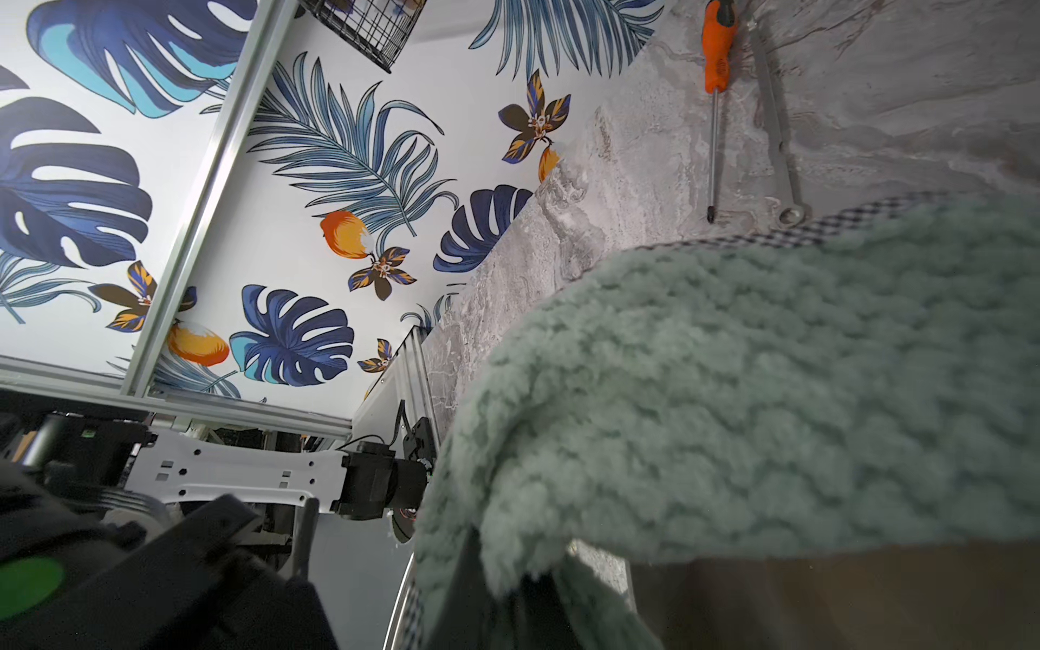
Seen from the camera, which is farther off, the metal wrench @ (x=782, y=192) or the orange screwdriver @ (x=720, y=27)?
the orange screwdriver
